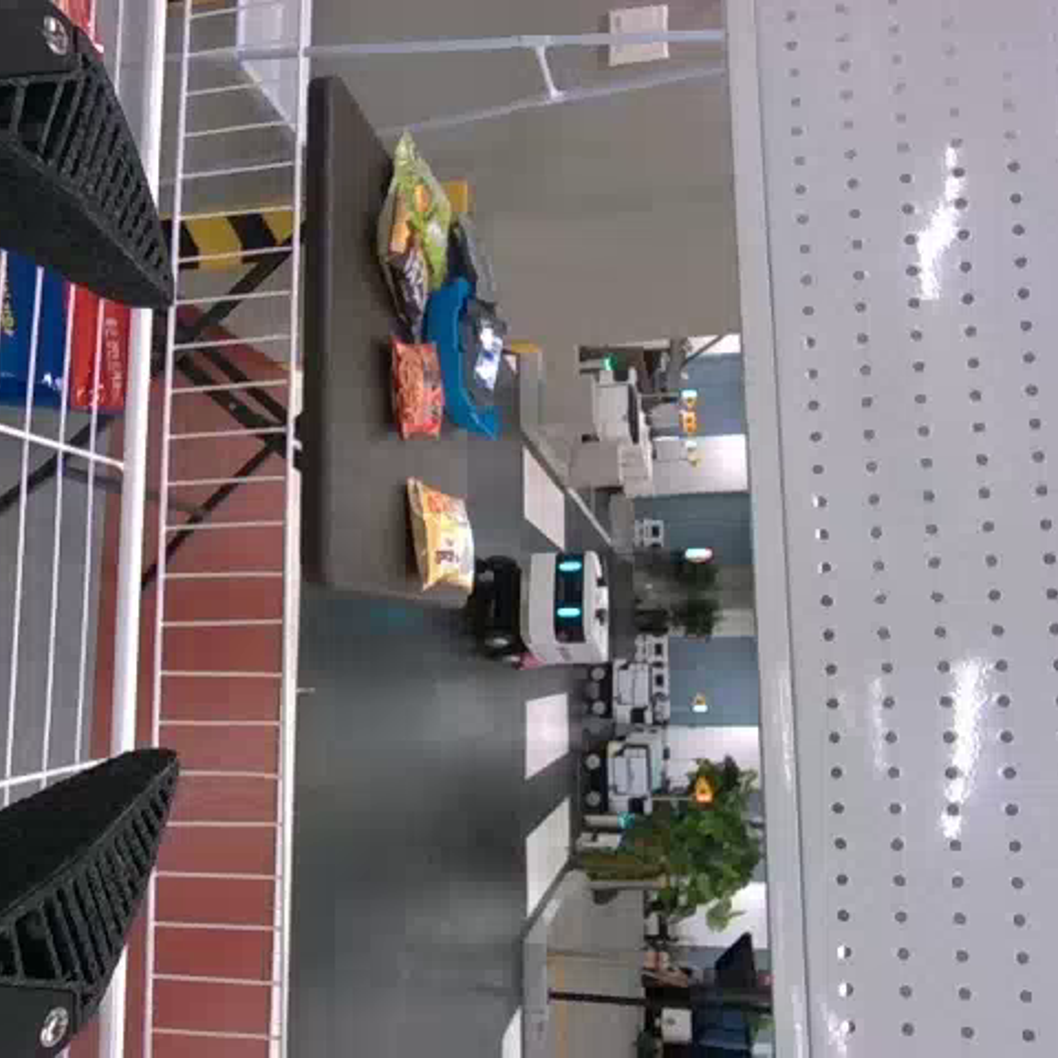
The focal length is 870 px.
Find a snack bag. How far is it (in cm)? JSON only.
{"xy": [439, 516], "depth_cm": 154.5}
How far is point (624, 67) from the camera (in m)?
1.717
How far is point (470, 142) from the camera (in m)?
1.798
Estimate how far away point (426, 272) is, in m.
1.546
